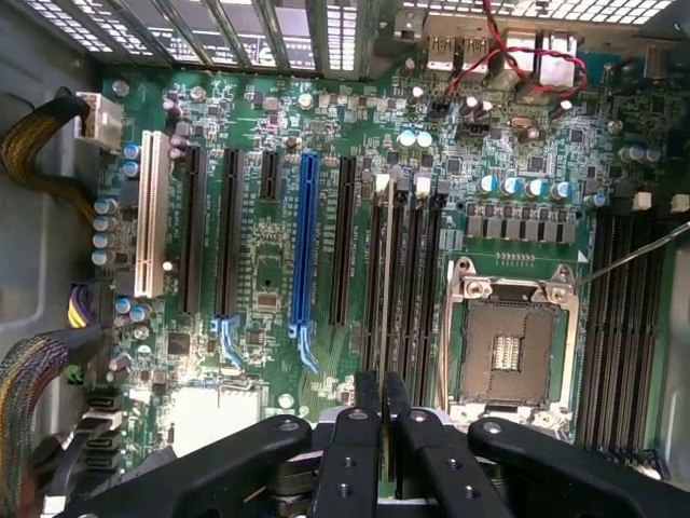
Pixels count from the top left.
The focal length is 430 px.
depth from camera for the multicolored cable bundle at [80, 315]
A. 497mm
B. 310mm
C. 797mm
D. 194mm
D
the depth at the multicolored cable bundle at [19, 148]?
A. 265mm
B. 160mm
B
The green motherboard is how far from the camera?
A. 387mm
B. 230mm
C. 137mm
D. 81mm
B
